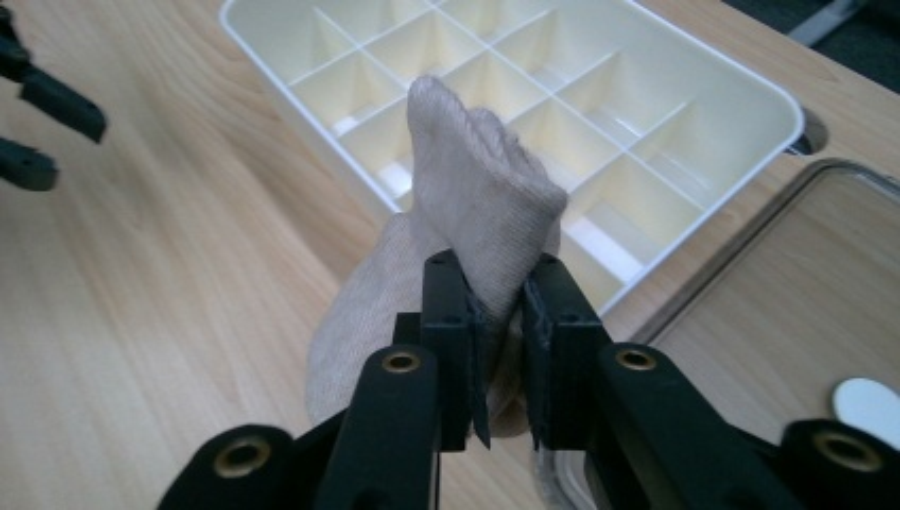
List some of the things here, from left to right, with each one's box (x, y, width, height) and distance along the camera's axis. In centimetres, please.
- white plastic compartment tray: [221, 0, 581, 312], 26.5 cm
- clear plastic tray: [537, 162, 363, 348], 26.1 cm

